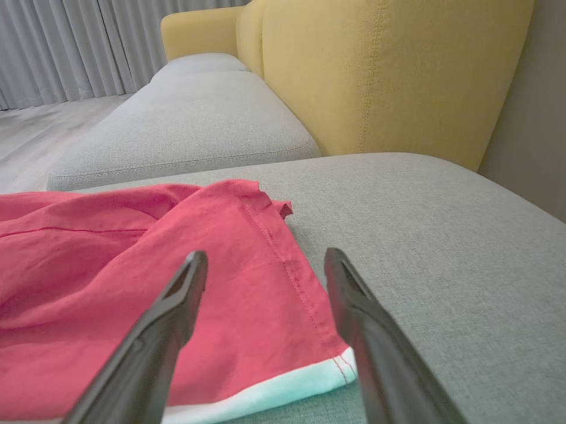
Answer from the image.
Tell me how far into the scene the spot at column 335, row 383 sits, measured from the camera. (Unit: metres) Number only. 0.14
Tell me if the spot at column 24, row 147 is farther away than the spot at column 33, row 67. No.
Checking: how far is the spot at column 15, row 147 from my camera right now in metres? Number only. 1.79
